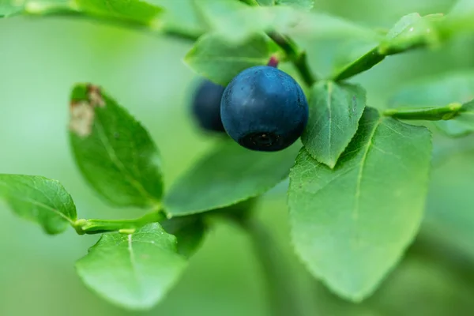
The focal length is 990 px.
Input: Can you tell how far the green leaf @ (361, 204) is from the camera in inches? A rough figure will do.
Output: 3 inches.
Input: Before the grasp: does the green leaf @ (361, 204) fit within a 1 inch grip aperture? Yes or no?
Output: Yes.
